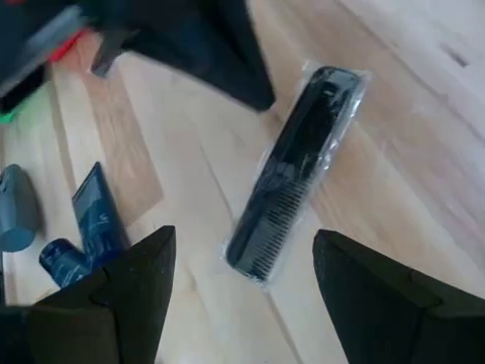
How far must the jaws travel forward to reach the level of the comb near (294, 172)?
[A] 8 cm
[B] 4 cm
=> [A] 8 cm
Please say whether the comb near (294, 172) lies to the right of the robot's hand.
[A] No
[B] Yes
=> [B] Yes
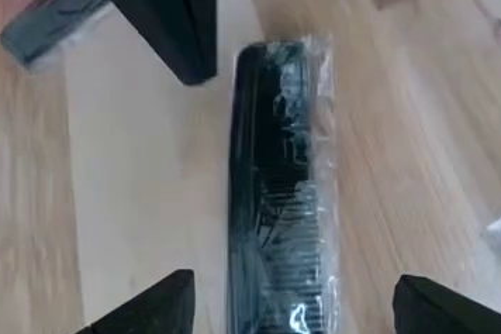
How far must the jaws travel forward to reach the level of the wrapped black comb near (280, 216)?
[A] 4 cm
[B] 3 cm
=> [A] 4 cm
